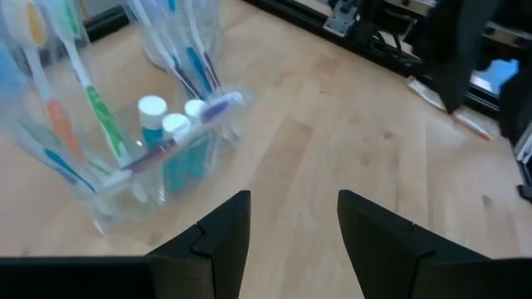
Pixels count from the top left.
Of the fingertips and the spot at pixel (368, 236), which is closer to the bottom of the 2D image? The spot at pixel (368, 236).
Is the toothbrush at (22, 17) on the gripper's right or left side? Left.
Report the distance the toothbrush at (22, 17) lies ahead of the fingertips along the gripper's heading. 0.079 metres.
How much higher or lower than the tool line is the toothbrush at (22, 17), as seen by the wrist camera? Up by 0.077 metres.
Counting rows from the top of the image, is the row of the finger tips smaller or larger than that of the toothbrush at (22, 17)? Larger.
